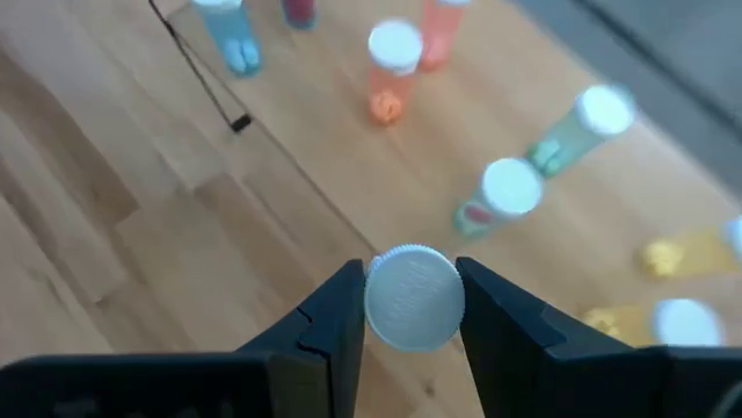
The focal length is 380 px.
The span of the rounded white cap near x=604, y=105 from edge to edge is 2.8 cm.
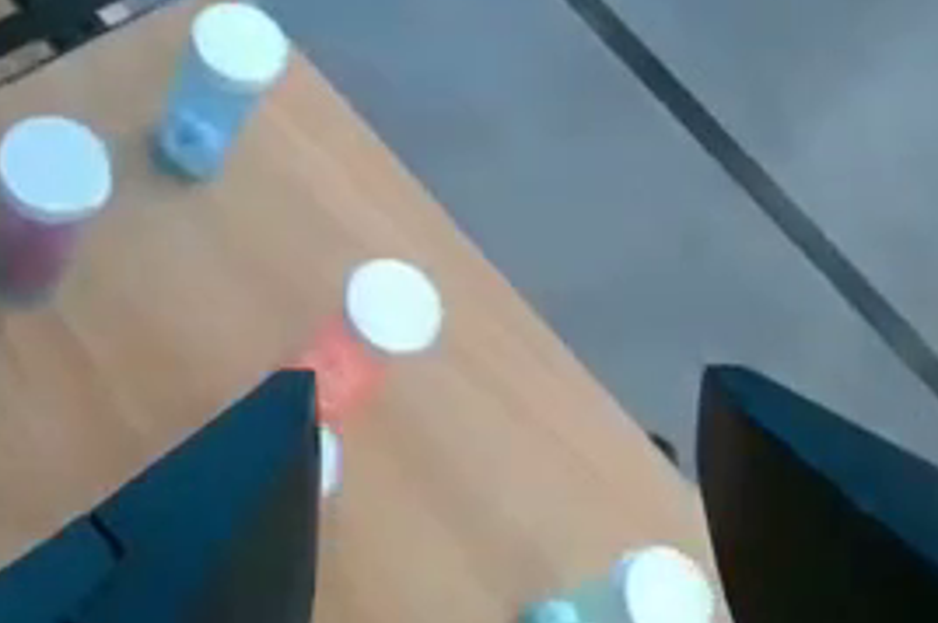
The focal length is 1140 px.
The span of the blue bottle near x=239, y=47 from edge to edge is 2.4 cm.
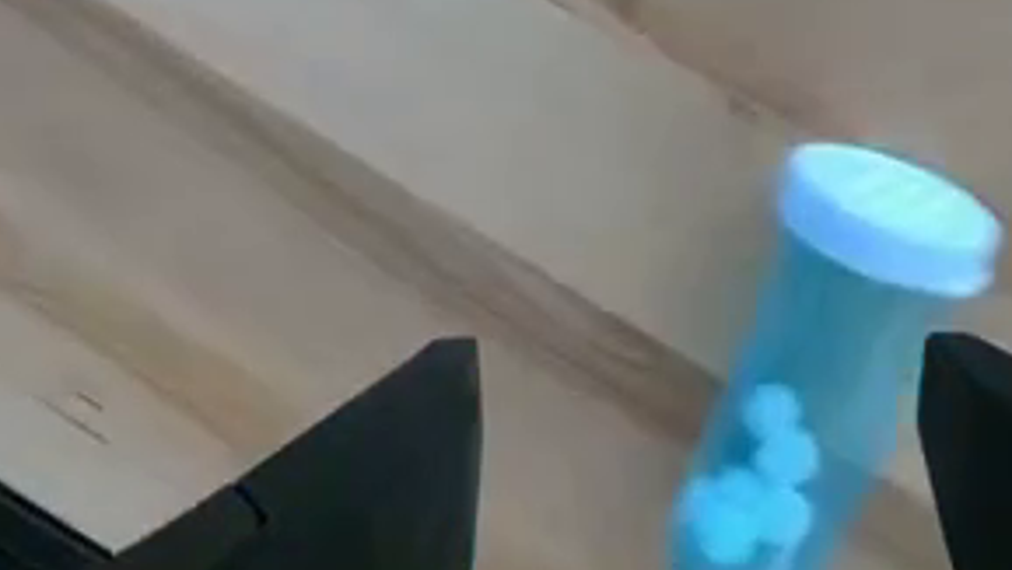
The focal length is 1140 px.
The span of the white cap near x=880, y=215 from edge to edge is 2.7 cm.
